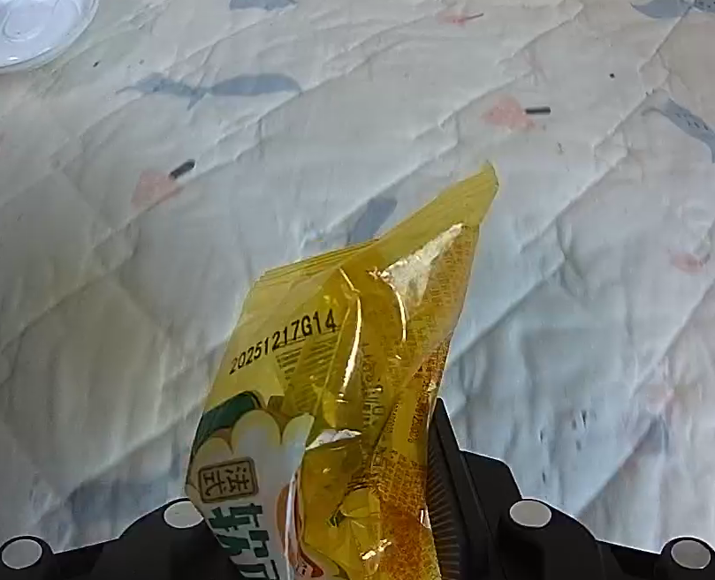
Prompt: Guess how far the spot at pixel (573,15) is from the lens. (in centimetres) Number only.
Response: 30.1

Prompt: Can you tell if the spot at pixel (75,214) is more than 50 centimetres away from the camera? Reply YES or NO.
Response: NO

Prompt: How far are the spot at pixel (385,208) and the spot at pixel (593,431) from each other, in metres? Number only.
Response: 0.126

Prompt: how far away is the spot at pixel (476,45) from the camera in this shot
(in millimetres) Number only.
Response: 288

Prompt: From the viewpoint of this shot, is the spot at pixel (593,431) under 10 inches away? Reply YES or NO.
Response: YES

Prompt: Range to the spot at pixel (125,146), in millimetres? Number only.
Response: 254

